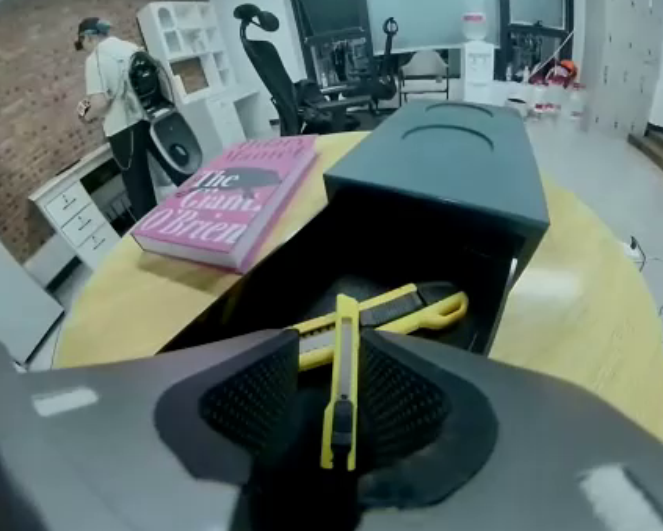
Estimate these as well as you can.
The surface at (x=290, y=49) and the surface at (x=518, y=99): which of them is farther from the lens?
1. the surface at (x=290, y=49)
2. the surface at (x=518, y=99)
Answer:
1
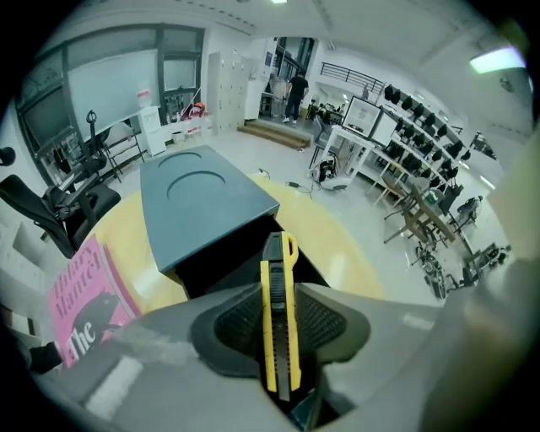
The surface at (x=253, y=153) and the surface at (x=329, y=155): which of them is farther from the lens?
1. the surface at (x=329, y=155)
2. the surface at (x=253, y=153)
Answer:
2
